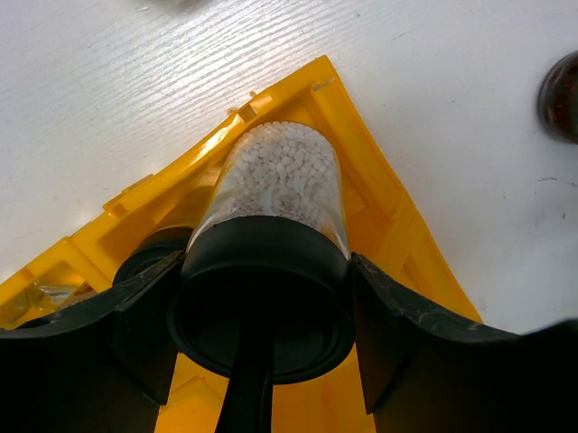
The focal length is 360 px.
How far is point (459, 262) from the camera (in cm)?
29.4
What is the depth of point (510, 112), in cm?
25.5
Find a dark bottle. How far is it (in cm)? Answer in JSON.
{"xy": [558, 92], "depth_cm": 23.3}
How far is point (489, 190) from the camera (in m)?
0.274
